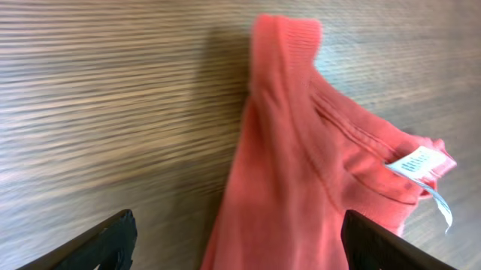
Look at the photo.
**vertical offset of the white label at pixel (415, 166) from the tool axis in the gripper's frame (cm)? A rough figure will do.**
3 centimeters down

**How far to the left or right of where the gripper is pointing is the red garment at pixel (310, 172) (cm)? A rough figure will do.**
4 centimeters to the right

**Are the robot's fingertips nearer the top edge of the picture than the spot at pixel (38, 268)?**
yes

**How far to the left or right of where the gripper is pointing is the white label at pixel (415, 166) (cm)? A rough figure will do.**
13 centimeters to the right

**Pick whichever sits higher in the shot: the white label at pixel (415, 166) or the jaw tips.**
the white label at pixel (415, 166)

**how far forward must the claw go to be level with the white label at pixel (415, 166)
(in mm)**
roughly 83 millimeters

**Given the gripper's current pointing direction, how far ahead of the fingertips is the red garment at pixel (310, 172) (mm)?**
roughly 51 millimeters

